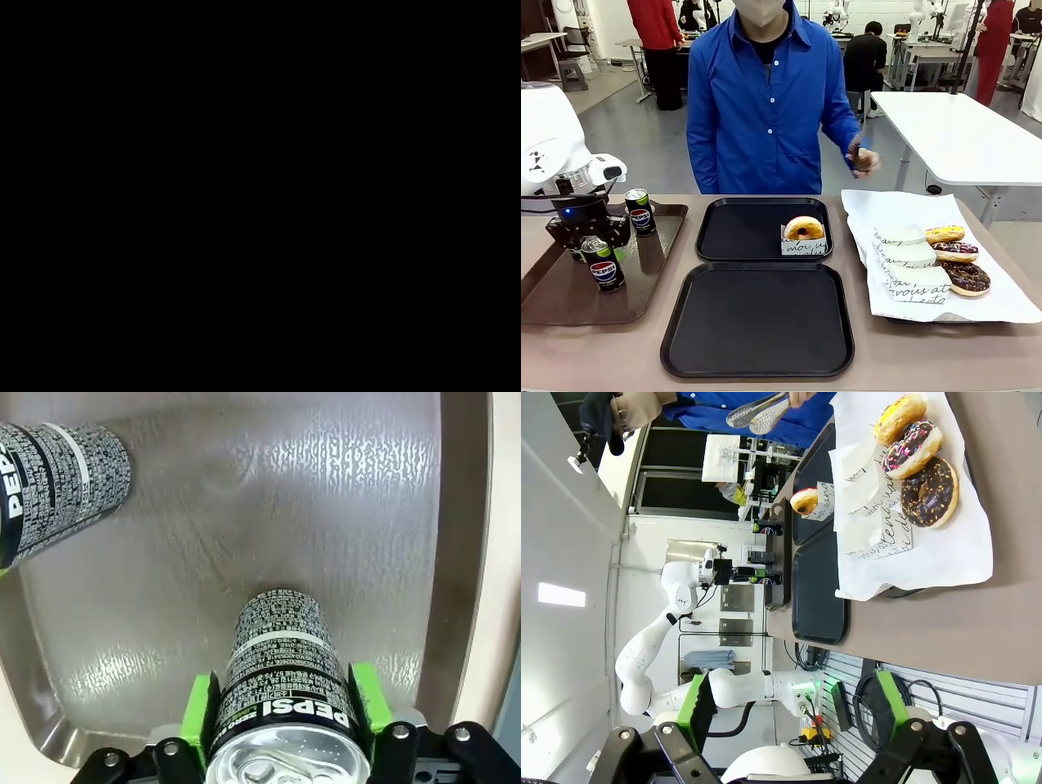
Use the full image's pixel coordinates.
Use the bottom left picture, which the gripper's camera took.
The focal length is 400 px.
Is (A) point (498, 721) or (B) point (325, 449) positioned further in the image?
(A) point (498, 721)

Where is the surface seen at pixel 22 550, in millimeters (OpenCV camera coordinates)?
(-74, -11, 109)

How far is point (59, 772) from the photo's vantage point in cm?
30.1

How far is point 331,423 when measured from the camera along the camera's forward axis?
0.19 m

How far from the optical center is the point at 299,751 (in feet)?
0.39

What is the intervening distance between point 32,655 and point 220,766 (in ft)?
0.62

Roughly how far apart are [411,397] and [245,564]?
126 millimetres

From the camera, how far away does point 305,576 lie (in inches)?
8.56

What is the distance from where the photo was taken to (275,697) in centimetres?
13.5

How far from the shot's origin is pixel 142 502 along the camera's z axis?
205 millimetres

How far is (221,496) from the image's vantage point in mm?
203

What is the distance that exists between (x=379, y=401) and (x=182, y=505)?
0.12 m

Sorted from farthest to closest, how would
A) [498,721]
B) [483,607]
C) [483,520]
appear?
1. [498,721]
2. [483,607]
3. [483,520]

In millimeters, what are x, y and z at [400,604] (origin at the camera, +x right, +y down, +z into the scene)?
(81, 10, 222)

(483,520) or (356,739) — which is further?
(483,520)

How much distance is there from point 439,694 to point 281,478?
0.544 feet

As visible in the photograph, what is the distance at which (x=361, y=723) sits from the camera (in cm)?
13.9
